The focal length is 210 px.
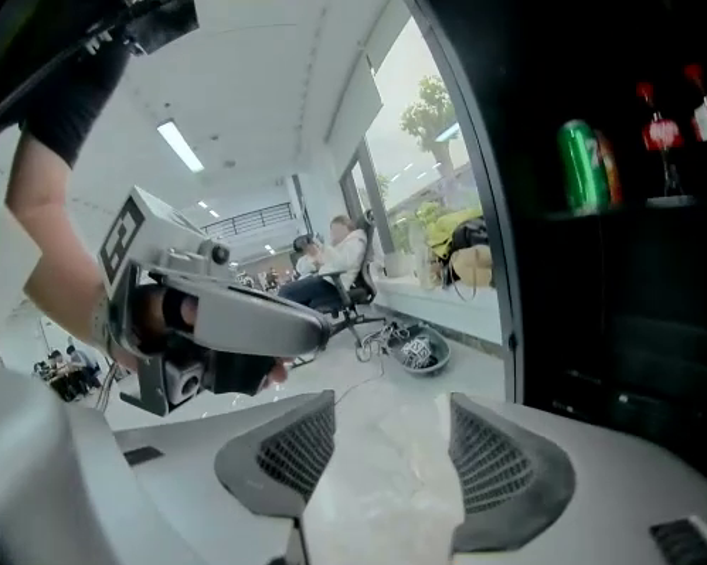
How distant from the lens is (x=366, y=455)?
69.1 cm

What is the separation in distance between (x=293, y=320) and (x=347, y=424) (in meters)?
1.002

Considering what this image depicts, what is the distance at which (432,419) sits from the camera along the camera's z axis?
0.750 metres

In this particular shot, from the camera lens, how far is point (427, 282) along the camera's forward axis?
1325 millimetres

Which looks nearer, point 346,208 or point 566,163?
point 566,163

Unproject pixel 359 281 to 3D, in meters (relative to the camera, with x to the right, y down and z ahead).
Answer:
(0.047, -0.012, 1.848)

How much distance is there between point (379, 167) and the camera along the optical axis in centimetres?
214.9

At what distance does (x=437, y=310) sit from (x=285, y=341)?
4.533ft

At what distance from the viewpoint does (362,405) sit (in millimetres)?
998

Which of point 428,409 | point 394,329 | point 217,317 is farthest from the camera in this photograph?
point 394,329

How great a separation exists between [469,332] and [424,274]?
1.531ft

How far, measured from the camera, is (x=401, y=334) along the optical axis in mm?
1290

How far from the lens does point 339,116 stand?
7.615 feet

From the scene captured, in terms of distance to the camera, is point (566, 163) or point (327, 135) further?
point (327, 135)

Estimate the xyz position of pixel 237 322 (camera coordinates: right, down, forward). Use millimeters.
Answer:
(-65, 21, 113)

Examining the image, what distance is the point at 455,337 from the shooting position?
4.117 ft

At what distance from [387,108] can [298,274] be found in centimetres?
212.0
